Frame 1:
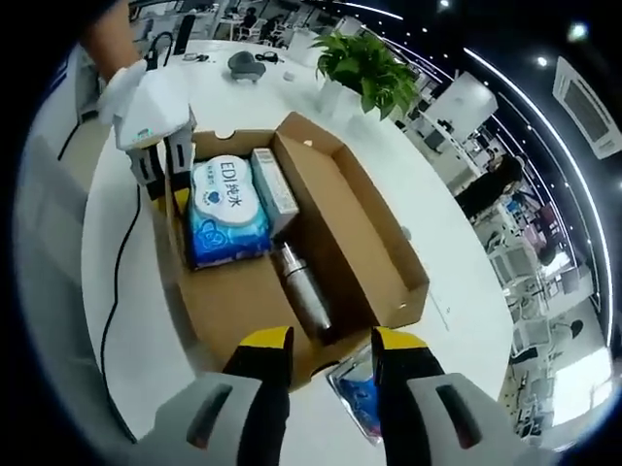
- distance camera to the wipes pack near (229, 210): 7.7 inches
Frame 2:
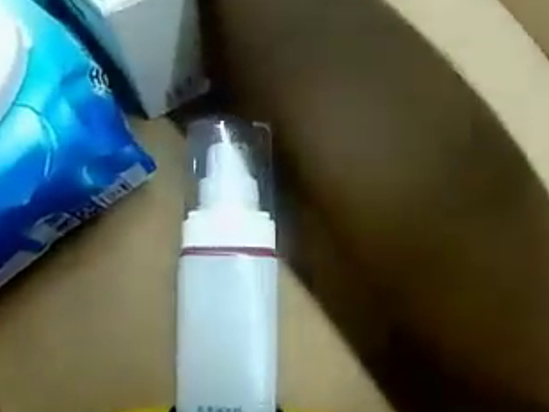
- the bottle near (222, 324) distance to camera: 3.8 inches
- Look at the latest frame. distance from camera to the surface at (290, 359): 4.7 inches
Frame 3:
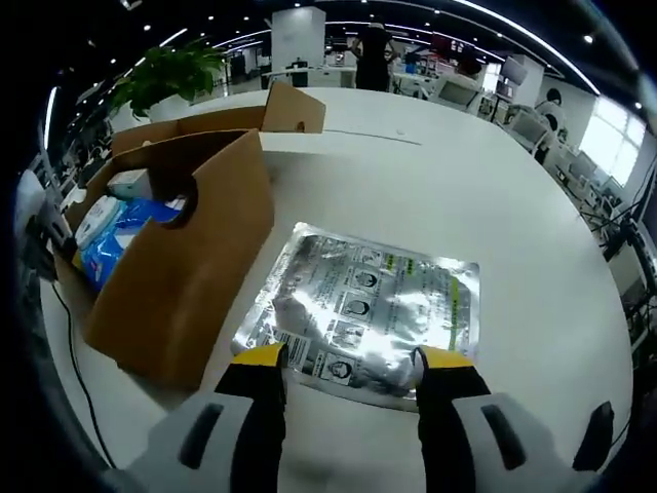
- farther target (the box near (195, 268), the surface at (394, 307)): the surface at (394, 307)
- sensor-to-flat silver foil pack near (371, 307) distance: 5.2 inches
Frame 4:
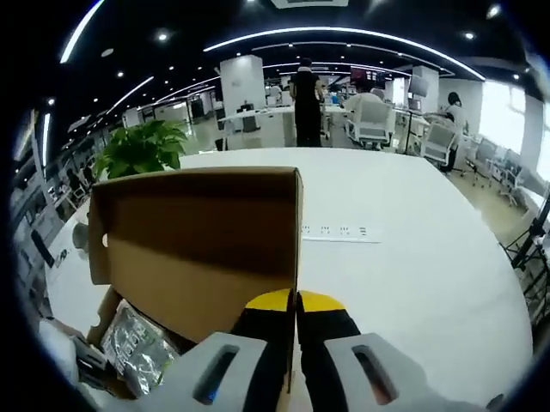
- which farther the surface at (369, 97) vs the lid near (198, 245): the surface at (369, 97)
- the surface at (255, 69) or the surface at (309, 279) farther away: the surface at (255, 69)
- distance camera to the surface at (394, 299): 9.1 inches
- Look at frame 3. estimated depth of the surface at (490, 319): 5.0 inches
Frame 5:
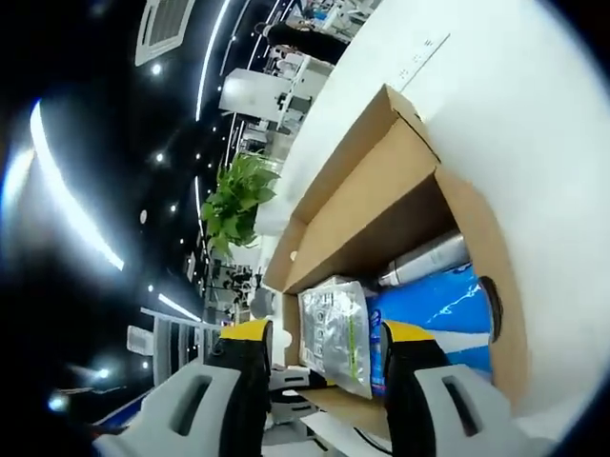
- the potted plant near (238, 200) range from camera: 22.7 inches
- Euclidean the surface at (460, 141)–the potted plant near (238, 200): 22.9 inches
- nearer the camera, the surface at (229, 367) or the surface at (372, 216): the surface at (229, 367)
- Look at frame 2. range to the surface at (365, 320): 4.9 inches
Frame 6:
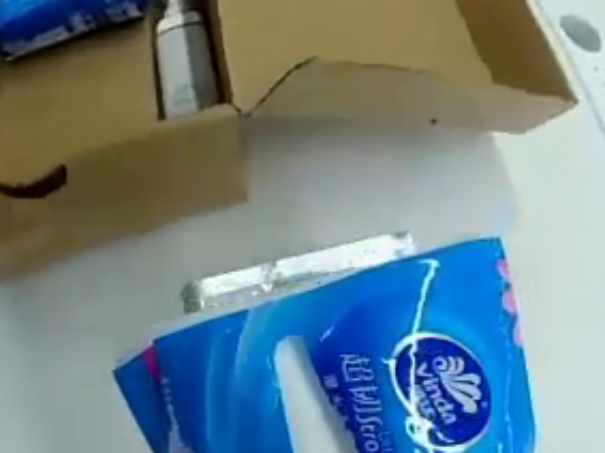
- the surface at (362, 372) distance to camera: 2.9 inches
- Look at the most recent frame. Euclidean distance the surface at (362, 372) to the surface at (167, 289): 6.2 inches
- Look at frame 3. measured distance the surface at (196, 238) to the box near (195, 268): 0.6 inches
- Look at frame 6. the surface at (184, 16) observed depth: 8.8 inches
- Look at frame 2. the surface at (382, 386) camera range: 4.8 inches
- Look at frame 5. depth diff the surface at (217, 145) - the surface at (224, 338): 184.8 inches
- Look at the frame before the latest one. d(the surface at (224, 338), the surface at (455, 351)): 5.0 inches
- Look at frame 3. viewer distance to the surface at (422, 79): 77.5 inches
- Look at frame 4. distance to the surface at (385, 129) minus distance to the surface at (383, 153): 40.8 inches
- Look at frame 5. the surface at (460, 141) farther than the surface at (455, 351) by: 2.8 inches
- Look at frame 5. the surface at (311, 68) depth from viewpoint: 82.5 inches
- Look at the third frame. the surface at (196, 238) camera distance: 3.6 inches
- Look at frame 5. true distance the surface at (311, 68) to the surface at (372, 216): 118.6 inches
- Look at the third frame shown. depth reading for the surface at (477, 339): 4.7 inches
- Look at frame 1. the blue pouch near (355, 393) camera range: 7.5 inches
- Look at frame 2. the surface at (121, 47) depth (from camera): 3.5 inches
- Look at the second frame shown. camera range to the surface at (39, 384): 4.1 inches
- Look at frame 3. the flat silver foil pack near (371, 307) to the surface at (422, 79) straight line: 119.0 inches
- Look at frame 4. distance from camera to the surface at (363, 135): 76.0 inches
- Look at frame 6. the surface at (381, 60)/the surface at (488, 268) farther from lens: the surface at (381, 60)
